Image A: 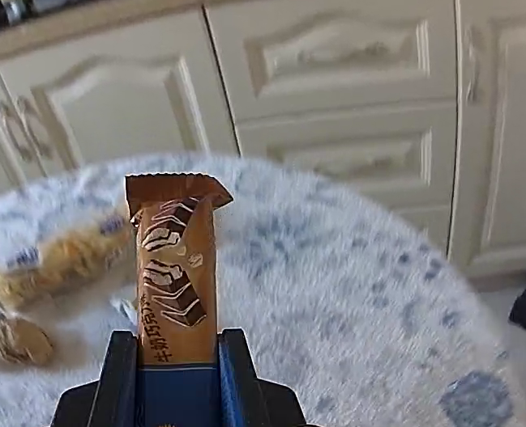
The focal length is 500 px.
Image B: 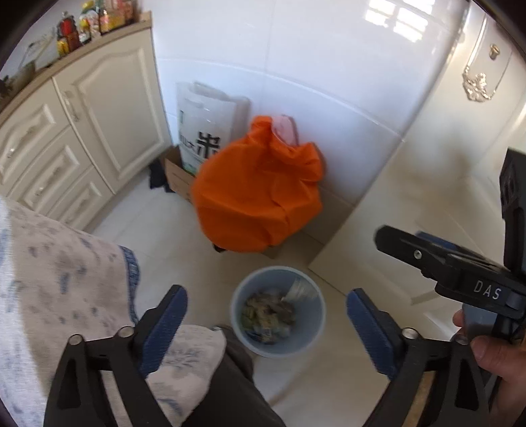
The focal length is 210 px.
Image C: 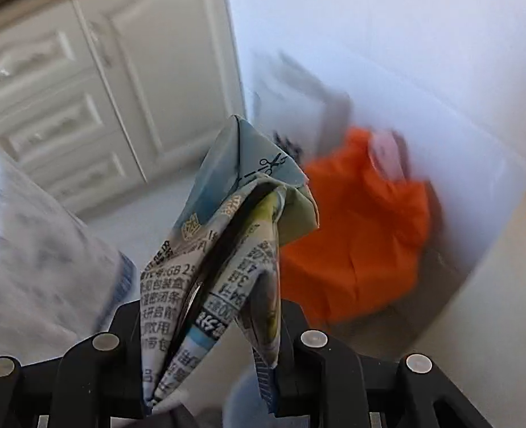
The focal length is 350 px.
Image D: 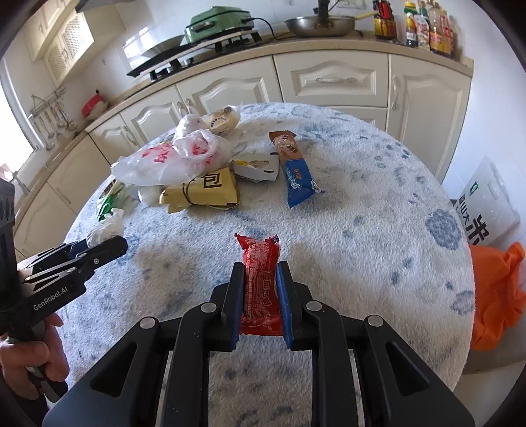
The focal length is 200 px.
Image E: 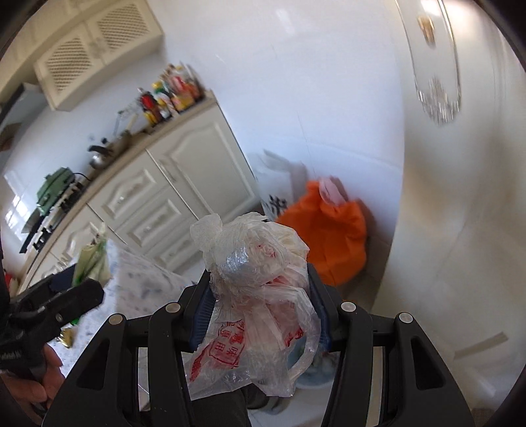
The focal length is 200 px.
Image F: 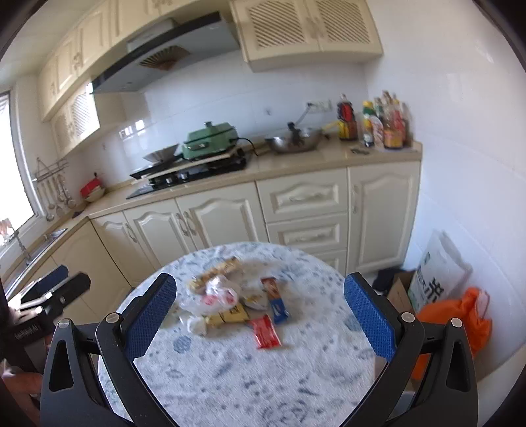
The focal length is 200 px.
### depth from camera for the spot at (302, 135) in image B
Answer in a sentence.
Seen from the camera, the spot at (302, 135) in image B lies at a depth of 0.558 m.

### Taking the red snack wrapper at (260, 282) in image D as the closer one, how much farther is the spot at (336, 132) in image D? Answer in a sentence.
The additional distance from the camera to the spot at (336, 132) in image D, beyond the red snack wrapper at (260, 282) in image D, is 0.106 m.

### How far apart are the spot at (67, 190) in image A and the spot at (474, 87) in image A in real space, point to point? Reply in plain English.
Straight-line distance, the spot at (67, 190) in image A to the spot at (474, 87) in image A: 0.670 m.

